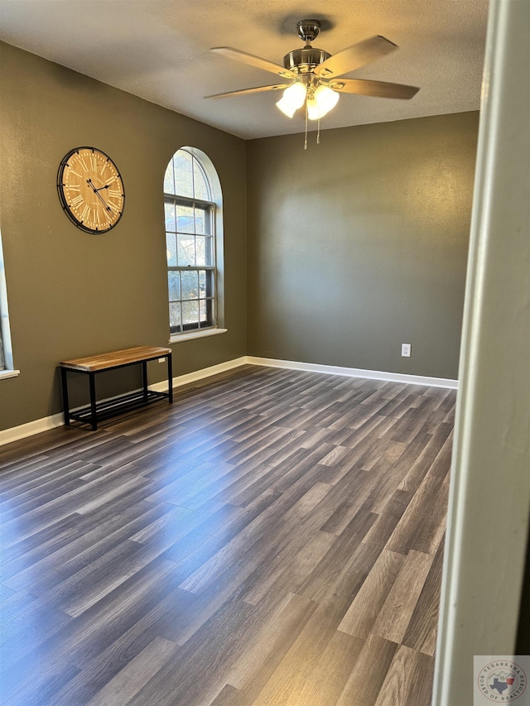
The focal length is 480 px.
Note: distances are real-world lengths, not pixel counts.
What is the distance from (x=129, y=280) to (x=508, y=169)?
431cm

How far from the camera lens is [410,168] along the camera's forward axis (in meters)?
4.96

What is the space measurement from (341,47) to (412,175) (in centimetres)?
200

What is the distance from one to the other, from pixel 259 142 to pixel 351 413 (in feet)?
11.6

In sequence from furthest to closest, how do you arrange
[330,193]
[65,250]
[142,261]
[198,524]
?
[330,193]
[142,261]
[65,250]
[198,524]

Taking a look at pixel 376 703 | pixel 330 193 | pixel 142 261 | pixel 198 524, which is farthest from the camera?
pixel 330 193

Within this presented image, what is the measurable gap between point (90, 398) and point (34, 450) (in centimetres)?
62

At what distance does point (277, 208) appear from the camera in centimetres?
578

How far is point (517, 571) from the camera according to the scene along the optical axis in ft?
1.36

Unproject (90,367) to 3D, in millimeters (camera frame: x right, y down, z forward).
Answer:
(-1331, 107, 3643)

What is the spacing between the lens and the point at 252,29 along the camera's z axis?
2.97 meters

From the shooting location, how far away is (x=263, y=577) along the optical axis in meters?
1.99

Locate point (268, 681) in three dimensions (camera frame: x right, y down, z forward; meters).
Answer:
(0.01, 1.03, 1.49)

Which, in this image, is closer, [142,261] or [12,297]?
[12,297]

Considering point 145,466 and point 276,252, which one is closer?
point 145,466

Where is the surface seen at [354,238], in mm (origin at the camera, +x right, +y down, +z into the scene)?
(1000, -1284, 5363)

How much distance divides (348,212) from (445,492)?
353 centimetres

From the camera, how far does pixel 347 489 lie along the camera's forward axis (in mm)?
2770

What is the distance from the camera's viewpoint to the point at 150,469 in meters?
3.04

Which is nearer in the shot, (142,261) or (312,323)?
(142,261)

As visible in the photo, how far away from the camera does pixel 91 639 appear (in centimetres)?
166

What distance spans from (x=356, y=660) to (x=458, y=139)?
185 inches

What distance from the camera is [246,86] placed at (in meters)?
3.96
